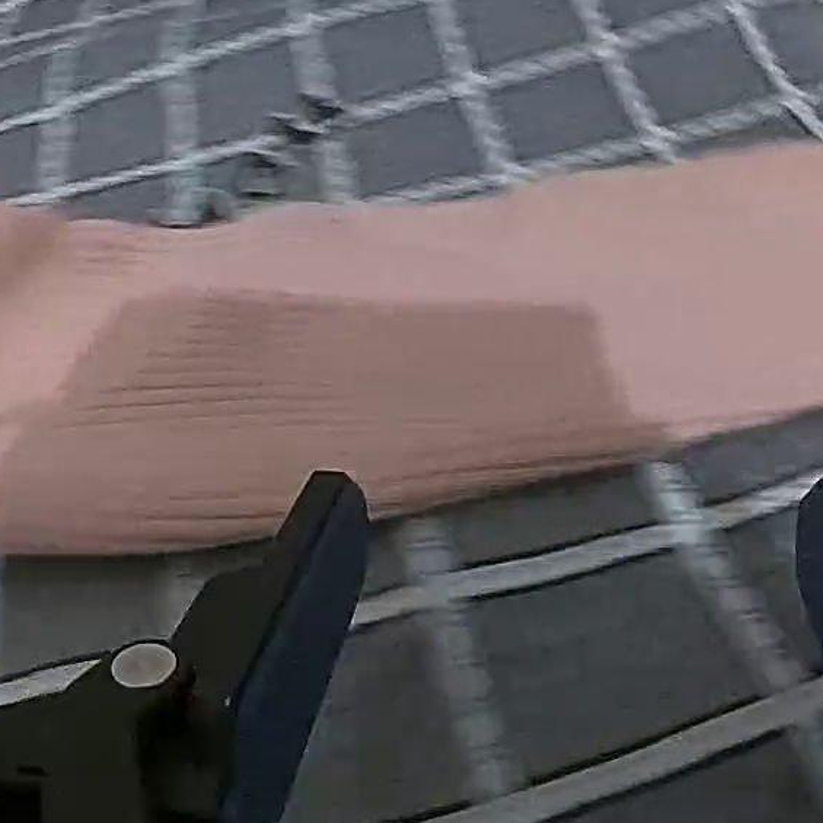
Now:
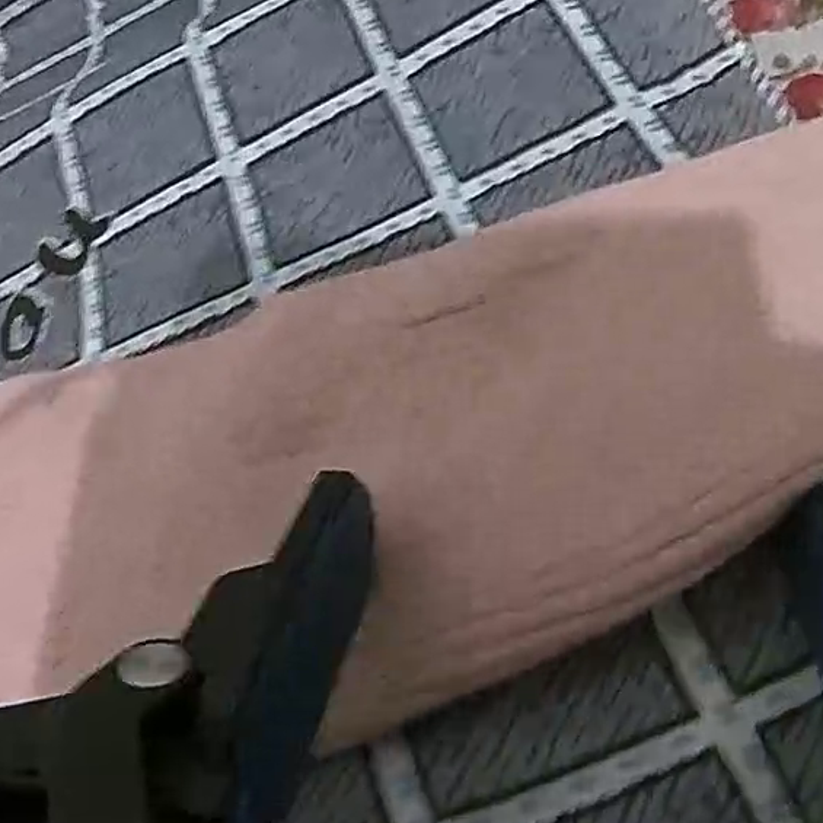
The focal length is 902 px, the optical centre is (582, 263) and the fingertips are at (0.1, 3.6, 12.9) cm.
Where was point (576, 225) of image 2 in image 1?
[763, 167]
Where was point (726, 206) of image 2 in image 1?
out of view
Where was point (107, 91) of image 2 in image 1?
[352, 10]
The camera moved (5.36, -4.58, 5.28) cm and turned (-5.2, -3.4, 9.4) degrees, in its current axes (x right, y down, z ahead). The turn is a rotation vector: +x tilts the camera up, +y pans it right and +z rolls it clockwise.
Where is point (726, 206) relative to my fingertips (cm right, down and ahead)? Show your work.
Same point in image 1: out of view, so can't triangulate
Depth: about 14.9 cm
Right of the camera = (x - centre x) * depth / focal length = (726 - 582) * 14.9 / 902 = 2.4 cm
Down from the camera = (y - centre y) * depth / focal length = (206 - 263) * 14.9 / 902 = -0.9 cm
From the fingertips = (right, down, depth) - fingertips = (2.4, -0.9, 14.9) - (0.1, 3.6, 12.9) = (2.3, -4.5, 2.0) cm
Between the fingers? no
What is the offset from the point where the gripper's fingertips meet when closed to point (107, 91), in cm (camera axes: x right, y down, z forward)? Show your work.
Same point in image 1: (352, 10)
Lens distortion: too large to triangulate
Depth: about 22.0 cm
Right of the camera: about -13.1 cm
Down from the camera: about -4.8 cm
From the fingertips = (right, down, depth) - fingertips = (-13.1, -4.8, 22.0) - (0.1, 3.6, 12.9) = (-13.2, -8.4, 9.1) cm
Between the fingers? no
